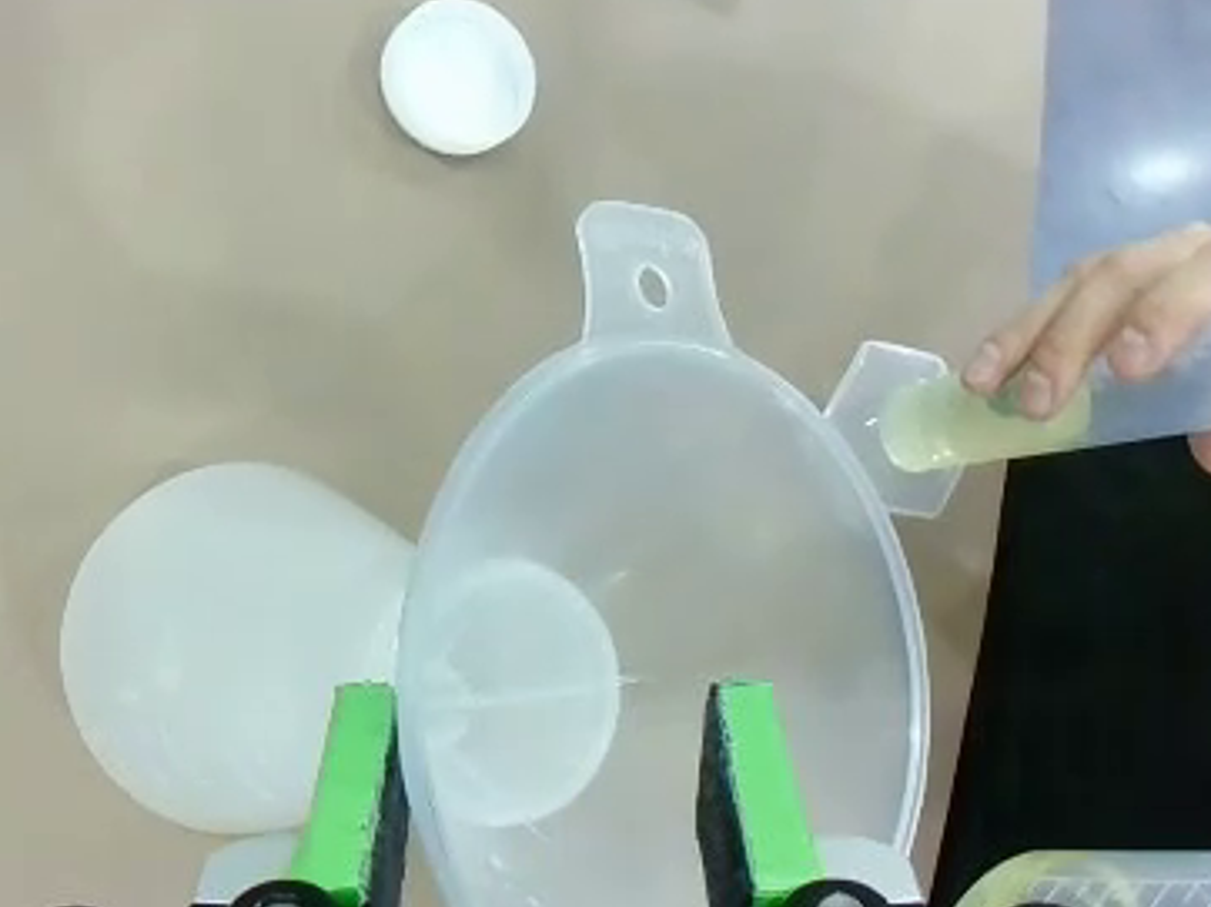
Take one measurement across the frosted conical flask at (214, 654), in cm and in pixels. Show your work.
Real span ~ 10.8 cm
Edges: (129, 796), (317, 483)
Span in pixels = sqrt((317 - 129)**2 + (796 - 483)**2) = 365 px
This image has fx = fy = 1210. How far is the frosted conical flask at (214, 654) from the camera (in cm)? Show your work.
Depth = focal length * real span / span in pixels = 1210 * 10.8 / 365 = 35.8 cm
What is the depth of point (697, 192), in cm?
44.8
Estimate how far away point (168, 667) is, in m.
0.335
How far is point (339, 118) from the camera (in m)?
0.379
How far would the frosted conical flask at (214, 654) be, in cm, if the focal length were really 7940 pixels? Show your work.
Depth = focal length * real span / span in pixels = 7940 * 10.8 / 365 = 234.9 cm
